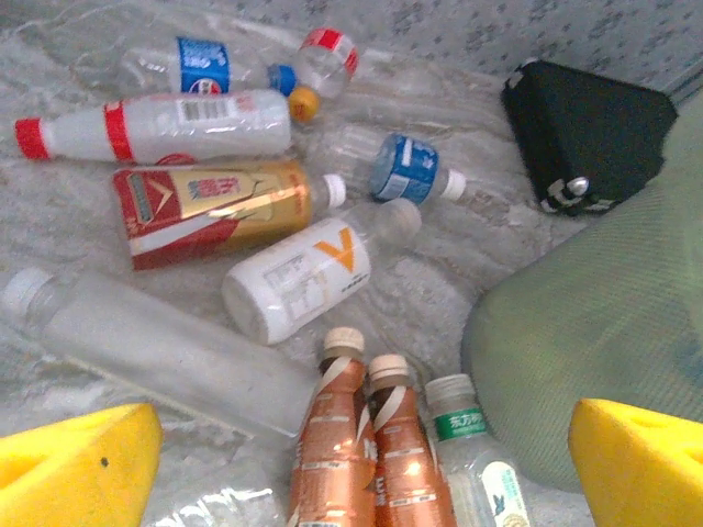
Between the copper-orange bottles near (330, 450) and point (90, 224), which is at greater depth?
The more distant is point (90, 224).
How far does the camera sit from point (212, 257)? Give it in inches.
I'd say 14.2 inches.
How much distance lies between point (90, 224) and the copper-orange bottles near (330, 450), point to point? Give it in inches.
About 9.9 inches apart.
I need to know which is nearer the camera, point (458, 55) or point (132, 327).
Pretty sure it's point (132, 327).
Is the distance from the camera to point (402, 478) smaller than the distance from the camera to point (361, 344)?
Yes
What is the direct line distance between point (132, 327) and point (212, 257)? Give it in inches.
4.4 inches
